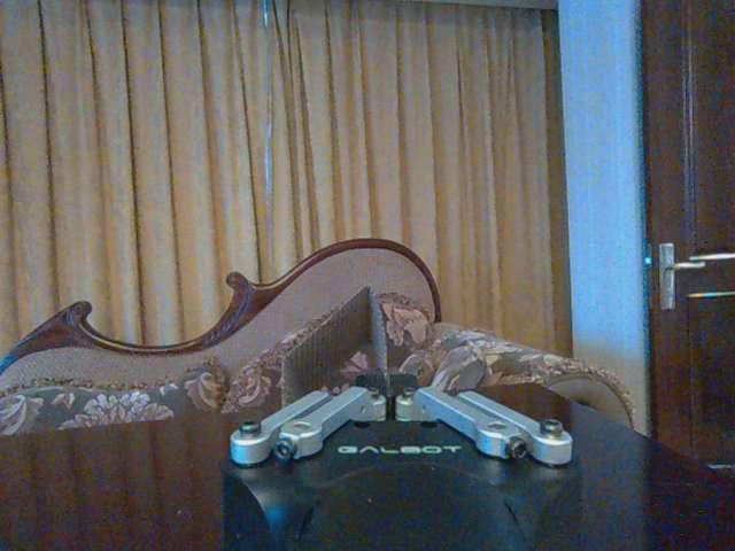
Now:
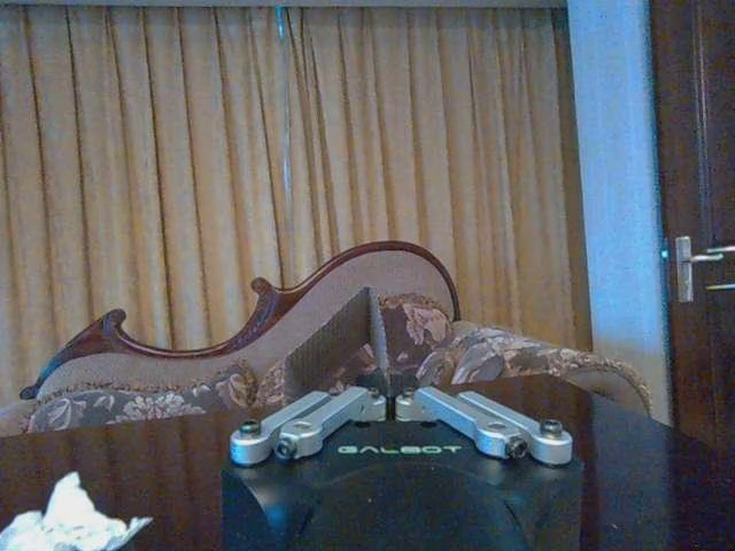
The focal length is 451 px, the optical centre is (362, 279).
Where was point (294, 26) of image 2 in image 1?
[280, 14]
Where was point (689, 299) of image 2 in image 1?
[671, 306]
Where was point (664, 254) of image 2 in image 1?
[647, 260]
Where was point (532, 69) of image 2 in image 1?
[520, 70]
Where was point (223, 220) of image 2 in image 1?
[200, 212]
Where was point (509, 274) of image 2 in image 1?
[491, 276]
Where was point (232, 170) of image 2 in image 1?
[211, 160]
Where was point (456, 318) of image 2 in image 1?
[437, 319]
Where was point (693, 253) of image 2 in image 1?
[676, 260]
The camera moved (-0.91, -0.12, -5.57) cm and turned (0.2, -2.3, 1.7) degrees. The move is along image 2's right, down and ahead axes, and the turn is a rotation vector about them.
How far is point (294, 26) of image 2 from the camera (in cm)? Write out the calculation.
Match in image 1: (280, 14)
Lens distortion: small
Without the rotation = (280, 14) rotated by (-0.2, 2.3, -1.7) degrees = (291, 20)
Shift in y = 20 - 26 = -6 px, too small to triangulate
Estimated depth ≈ 232.4 cm
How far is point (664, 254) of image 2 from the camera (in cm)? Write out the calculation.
Match in image 1: (647, 260)
Lens distortion: small
Without the rotation = (647, 260) rotated by (-0.2, 2.3, -1.7) degrees = (672, 252)
Shift in x = 672 - 664 = 8 px, too small to triangulate
Estimated depth ≈ 166.6 cm
